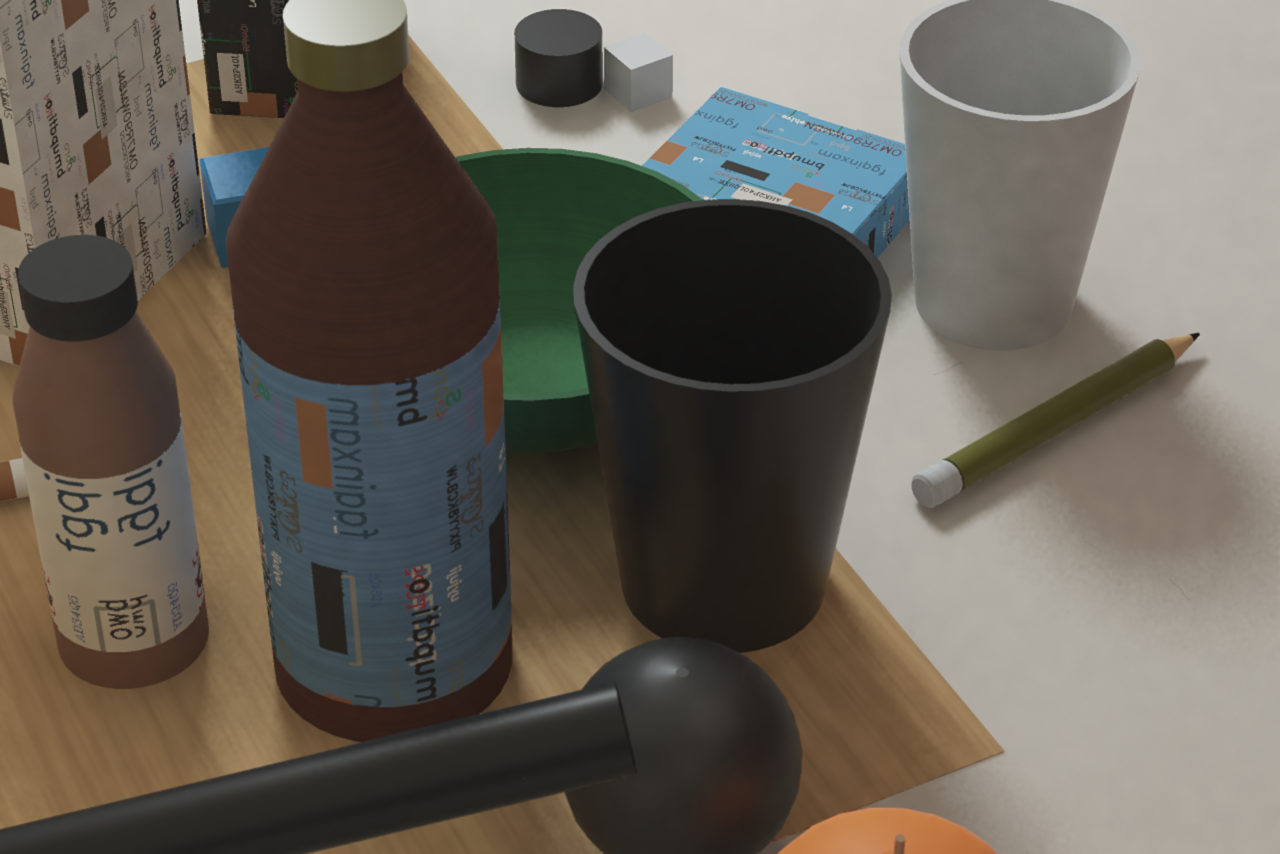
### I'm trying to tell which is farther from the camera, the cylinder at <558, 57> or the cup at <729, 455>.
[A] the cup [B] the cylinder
[B] the cylinder

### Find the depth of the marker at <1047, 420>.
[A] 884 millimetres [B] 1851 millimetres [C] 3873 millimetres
[A] 884 millimetres

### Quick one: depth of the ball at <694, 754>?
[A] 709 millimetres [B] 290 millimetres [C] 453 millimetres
[A] 709 millimetres

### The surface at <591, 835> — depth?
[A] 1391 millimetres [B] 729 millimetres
[B] 729 millimetres

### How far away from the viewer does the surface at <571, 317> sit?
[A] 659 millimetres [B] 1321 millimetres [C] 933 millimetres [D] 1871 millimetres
[C] 933 millimetres

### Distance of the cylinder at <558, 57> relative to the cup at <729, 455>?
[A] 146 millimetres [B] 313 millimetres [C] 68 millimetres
[B] 313 millimetres

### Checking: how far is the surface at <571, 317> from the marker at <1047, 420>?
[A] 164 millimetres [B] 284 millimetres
[A] 164 millimetres

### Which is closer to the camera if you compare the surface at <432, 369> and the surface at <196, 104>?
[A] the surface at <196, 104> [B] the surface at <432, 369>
[B] the surface at <432, 369>

